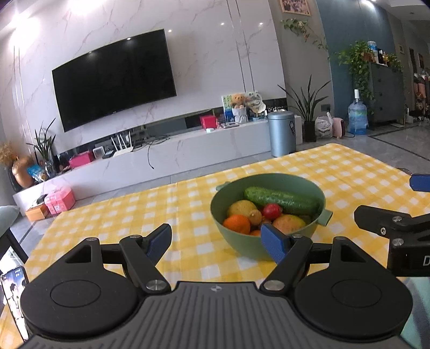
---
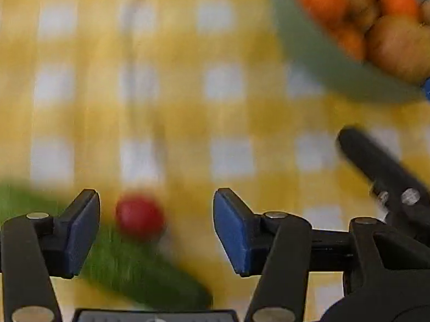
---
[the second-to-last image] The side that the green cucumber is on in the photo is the right.
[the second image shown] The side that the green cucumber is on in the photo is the left.
